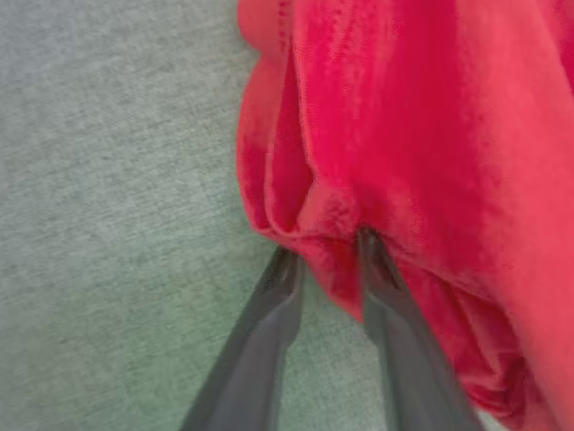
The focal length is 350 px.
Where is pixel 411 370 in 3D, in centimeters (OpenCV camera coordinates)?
(2.2, 2.8, 6.0)

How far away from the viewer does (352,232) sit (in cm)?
9.1

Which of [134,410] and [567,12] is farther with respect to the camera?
[134,410]

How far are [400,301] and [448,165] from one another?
34 millimetres

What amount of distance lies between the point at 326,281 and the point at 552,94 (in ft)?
0.235

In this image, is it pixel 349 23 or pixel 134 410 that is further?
pixel 134 410

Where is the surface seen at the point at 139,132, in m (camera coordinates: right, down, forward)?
(-0.037, -0.021, 0.091)

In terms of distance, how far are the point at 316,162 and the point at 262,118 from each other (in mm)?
18

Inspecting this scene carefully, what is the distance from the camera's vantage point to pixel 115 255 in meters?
0.096

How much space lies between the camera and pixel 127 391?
10.2cm

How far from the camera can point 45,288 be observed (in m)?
0.098

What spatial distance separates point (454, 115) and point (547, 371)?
0.061 metres

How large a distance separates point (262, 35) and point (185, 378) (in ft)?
0.309

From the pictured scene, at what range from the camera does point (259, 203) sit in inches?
3.50

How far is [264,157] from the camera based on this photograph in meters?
0.088

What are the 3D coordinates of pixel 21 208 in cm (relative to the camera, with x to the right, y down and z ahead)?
(-7.0, -0.2, 9.6)

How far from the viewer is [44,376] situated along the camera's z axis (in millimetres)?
103

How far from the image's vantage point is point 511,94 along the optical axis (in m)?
0.073

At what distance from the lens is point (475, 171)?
7.5 cm

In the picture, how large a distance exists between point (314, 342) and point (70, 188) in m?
0.077

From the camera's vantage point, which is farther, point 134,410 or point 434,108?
point 134,410
